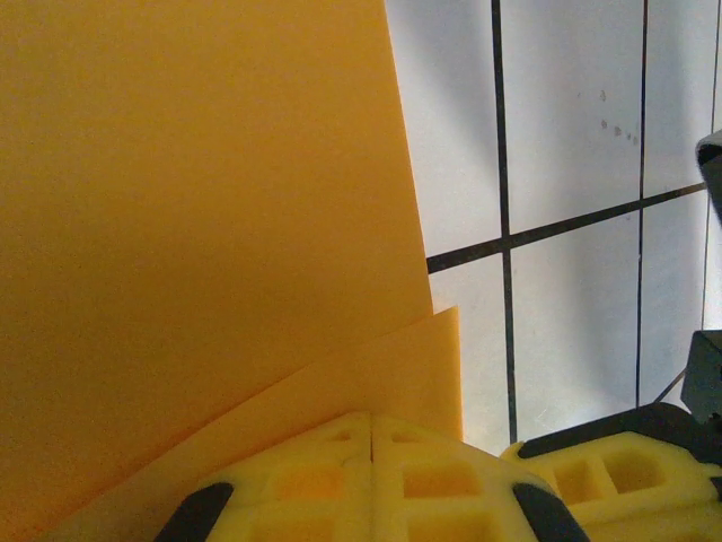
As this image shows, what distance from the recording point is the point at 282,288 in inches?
3.06

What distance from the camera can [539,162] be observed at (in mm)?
131

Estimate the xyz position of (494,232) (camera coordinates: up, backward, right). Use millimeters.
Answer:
(11, -120, 36)

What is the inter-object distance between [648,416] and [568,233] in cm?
6.3

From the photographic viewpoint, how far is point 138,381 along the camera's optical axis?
0.06 meters

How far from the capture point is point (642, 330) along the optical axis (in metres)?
0.20

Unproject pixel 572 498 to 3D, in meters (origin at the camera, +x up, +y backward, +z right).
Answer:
(-0.052, -0.101, 0.049)

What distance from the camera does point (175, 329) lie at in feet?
0.22

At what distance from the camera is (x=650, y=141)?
184 mm

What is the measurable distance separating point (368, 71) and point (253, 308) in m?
0.05

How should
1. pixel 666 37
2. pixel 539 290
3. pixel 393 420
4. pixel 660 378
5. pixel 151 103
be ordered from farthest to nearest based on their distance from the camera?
pixel 660 378 → pixel 666 37 → pixel 539 290 → pixel 393 420 → pixel 151 103

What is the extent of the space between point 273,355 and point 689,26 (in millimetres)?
241

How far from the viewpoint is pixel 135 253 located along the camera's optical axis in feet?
0.20

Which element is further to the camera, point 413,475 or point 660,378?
point 660,378

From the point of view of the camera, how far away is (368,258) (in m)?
0.09

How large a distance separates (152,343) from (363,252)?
0.04 m

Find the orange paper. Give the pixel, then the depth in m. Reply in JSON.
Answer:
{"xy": [203, 225], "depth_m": 0.068}

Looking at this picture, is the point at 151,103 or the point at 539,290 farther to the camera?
the point at 539,290
